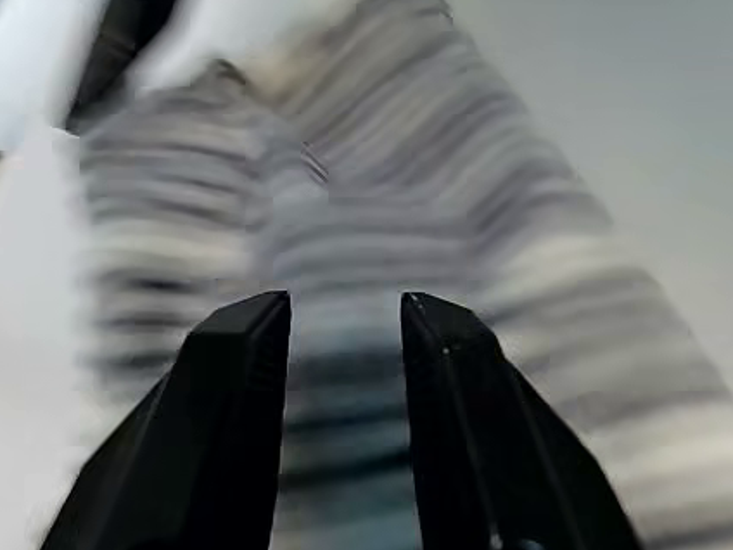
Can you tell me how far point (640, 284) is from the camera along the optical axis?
0.123 metres

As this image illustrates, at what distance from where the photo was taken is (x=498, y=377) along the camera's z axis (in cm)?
6.8

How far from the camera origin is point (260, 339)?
2.97 inches

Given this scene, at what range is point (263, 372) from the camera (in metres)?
0.076

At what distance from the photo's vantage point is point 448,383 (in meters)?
0.067

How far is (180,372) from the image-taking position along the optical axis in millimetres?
68

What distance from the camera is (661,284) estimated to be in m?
0.122

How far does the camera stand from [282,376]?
0.088 meters

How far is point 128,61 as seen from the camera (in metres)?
0.158
